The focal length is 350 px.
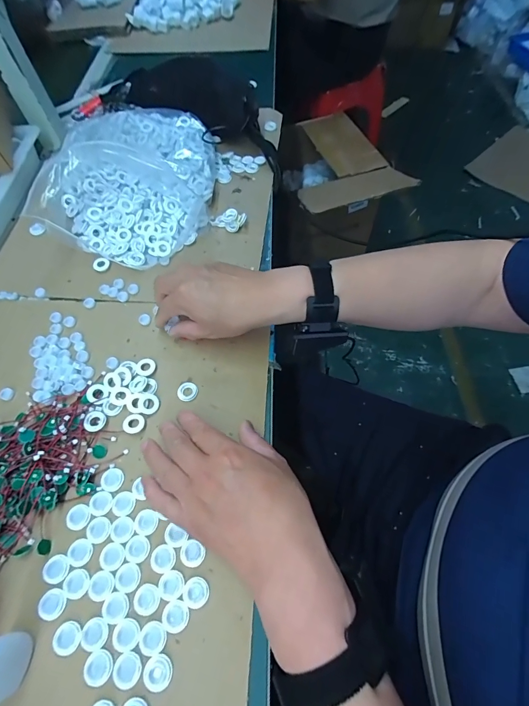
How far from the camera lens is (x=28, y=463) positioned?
35.4 centimetres

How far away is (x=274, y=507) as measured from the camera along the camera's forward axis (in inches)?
10.75

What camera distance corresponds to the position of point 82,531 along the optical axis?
33.8 centimetres

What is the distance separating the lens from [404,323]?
1.316 feet

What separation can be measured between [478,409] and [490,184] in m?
1.19

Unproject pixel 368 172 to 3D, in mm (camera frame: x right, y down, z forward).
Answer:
(325, -561, 1079)

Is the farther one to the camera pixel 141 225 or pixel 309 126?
pixel 309 126

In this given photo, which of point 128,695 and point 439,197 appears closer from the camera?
point 128,695

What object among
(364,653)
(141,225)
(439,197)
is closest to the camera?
(364,653)

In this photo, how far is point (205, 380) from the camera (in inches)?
16.38

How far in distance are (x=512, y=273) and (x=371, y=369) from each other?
0.87 metres

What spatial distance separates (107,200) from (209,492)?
485 millimetres

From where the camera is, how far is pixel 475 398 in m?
1.16

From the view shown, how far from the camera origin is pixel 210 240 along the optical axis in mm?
528

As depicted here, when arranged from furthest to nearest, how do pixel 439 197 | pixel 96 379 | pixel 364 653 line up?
pixel 439 197 > pixel 96 379 > pixel 364 653

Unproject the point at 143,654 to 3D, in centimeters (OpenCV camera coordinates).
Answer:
(-10.1, 25.3, 29.1)

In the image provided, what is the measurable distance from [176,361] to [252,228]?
0.803 ft

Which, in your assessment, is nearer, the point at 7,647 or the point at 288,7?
the point at 7,647

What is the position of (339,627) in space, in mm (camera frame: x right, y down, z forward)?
(50, 185, 233)

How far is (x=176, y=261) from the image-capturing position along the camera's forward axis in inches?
19.92

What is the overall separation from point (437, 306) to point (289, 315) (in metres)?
0.16

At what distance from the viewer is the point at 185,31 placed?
91.7 cm

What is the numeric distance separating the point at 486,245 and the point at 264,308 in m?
0.24
